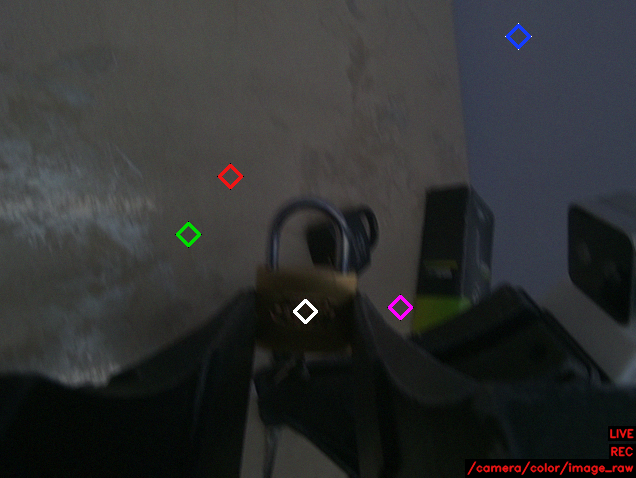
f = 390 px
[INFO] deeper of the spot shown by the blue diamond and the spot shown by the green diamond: the spot shown by the blue diamond
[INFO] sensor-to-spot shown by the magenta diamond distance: 422 mm
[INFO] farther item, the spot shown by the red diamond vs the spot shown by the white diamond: the spot shown by the red diamond
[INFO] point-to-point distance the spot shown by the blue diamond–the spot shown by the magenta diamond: 480 mm
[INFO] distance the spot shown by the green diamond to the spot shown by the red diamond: 51 mm
